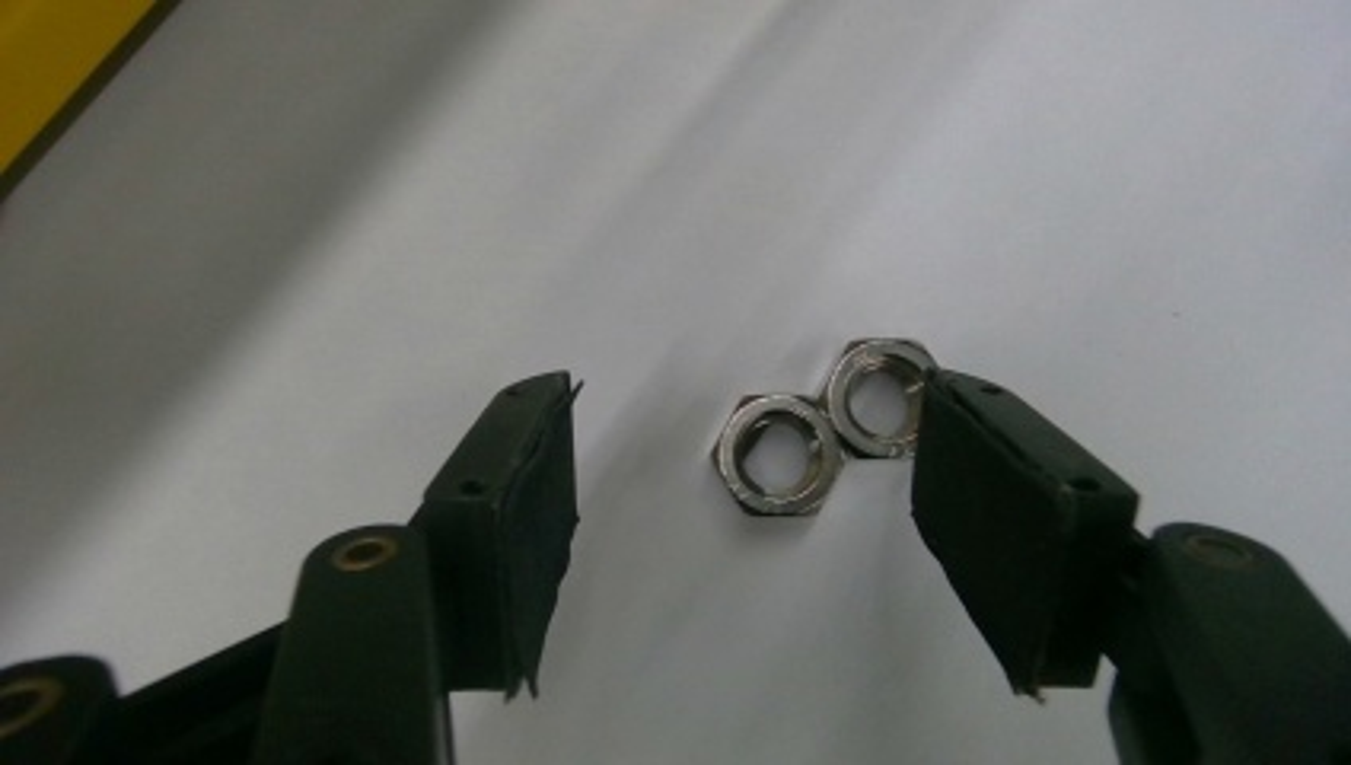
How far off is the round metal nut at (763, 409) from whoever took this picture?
Roughly 4.9 inches
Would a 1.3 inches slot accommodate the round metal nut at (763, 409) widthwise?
Yes
